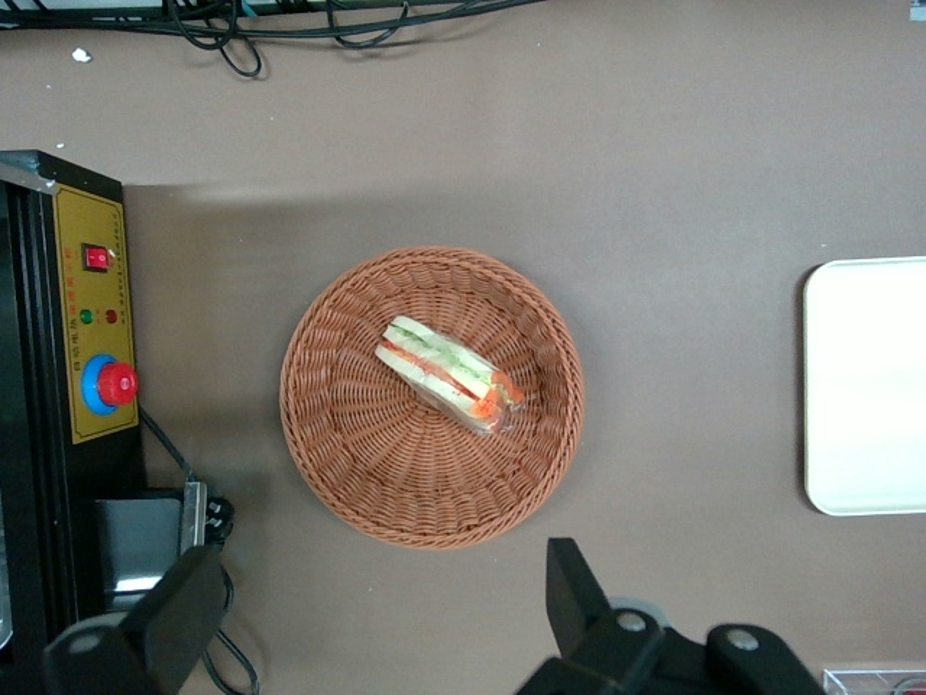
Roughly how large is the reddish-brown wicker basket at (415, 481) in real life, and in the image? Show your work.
Actual size ≈ 29.0 cm
Opposite edges: (281, 398), (582, 398)
Size in pixels = 582 - 281 = 301 px
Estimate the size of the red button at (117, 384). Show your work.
Actual size ≈ 4.0 cm
Opposite edges: (117, 362), (117, 404)
Size in pixels = 404 - 362 = 42 px
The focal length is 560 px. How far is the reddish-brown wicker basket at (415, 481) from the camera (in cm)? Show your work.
Depth = focal length × actual size / size in pixels = 560 × 29.0 / 301 = 54.0 cm
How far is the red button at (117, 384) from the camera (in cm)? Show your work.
Depth = focal length × actual size / size in pixels = 560 × 4.0 / 42 = 53.3 cm
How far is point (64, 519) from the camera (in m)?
0.49
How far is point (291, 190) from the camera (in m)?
0.59
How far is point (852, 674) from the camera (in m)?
0.60
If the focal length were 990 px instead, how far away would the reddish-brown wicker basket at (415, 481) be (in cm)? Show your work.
Depth = focal length × actual size / size in pixels = 990 × 29.0 / 301 = 95.4 cm
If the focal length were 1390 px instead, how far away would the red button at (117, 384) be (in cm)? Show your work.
Depth = focal length × actual size / size in pixels = 1390 × 4.0 / 42 = 132.4 cm
